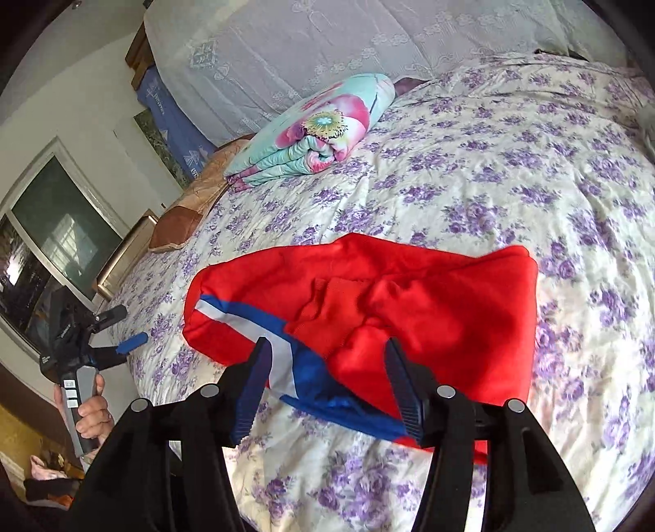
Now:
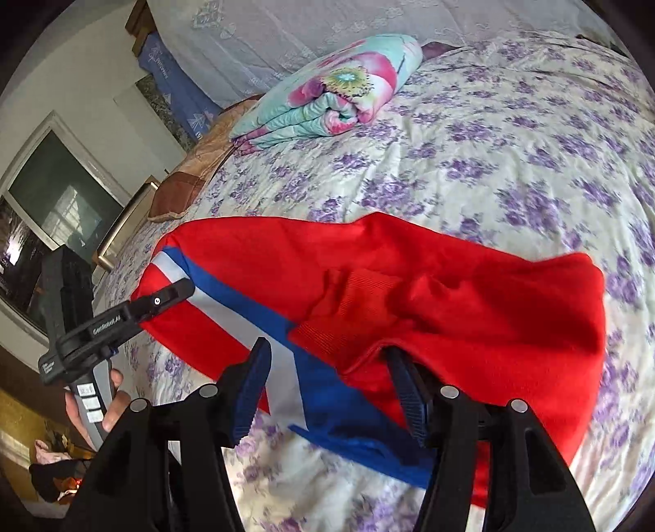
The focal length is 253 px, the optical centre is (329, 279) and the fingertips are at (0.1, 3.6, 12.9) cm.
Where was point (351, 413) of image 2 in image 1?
[330, 382]
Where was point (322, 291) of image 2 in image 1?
[309, 296]
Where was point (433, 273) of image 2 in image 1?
[393, 275]
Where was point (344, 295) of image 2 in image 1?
[325, 299]
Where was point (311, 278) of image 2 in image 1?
[300, 287]
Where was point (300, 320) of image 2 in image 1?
[292, 320]
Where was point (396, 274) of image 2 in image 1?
[364, 279]
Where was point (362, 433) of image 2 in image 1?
[339, 393]
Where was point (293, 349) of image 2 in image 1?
[288, 339]
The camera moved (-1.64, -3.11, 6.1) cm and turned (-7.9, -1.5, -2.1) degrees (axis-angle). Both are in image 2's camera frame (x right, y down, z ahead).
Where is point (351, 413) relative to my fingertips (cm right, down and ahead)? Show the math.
Same point in image 1: (330, 382)
Lens distortion: too large to triangulate
Estimated depth ≈ 15.2 cm
Right of the camera ≈ 1.5 cm
Down from the camera ≈ 9.0 cm
Offset = (right, down, depth) − fingertips = (1.5, 9.0, 15.2) − (0.1, 3.6, 12.9) = (1.4, 5.4, 2.3) cm
If I closed now, would that point be between the fingertips? no
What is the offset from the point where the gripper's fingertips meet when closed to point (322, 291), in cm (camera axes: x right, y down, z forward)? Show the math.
Same point in image 1: (309, 296)
Lens distortion: small
Corrected for the turn = (309, 296) rotated by (7.9, 1.5, 2.1) degrees = (316, 260)
Parallax in y = 260 − 291 = -31 px
Pixels from centre = 260 − 279 = -19 px
Depth = (focal length × move down − pixels from centre × move ahead) ÷ parallax = (253 × (-3.11) − (-19) × 6.1) ÷ (-31) = (-786.83 − (-115.9)) ÷ (-31) = -670.93 ÷ (-31) = 21.6 cm
Right of the camera = (x − centre x) × depth ÷ focal length = (322 − 329) × 21.6 ÷ 253 = -0.6 cm
Down from the camera = (y − centre y) × depth ÷ focal length = (291 − 279) × 21.6 ÷ 253 = 1.0 cm
Offset = (right, down, depth) − fingertips = (-0.6, 1.0, 21.6) − (0.1, 3.6, 12.9) = (-0.7, -2.6, 8.7) cm
If I closed now, would that point be between the fingertips? no
